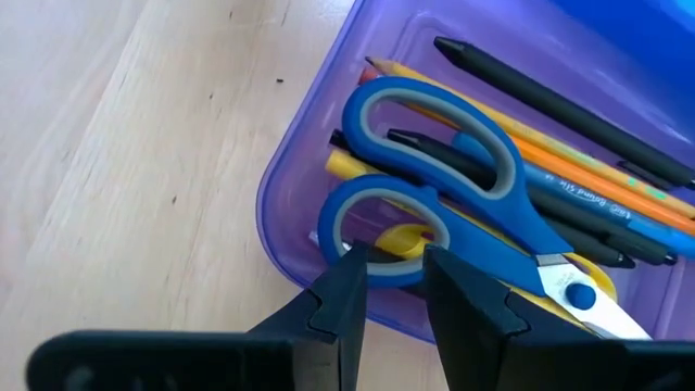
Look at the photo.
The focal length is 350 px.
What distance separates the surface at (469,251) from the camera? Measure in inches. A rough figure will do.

Around 4 in

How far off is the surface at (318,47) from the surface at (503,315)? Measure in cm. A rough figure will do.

Around 15 cm

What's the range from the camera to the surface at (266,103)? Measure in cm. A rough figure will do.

Around 15 cm

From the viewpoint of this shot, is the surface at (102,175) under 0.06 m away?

Nope

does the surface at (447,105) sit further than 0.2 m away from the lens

Nope

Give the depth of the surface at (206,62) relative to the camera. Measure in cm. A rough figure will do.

Around 15 cm

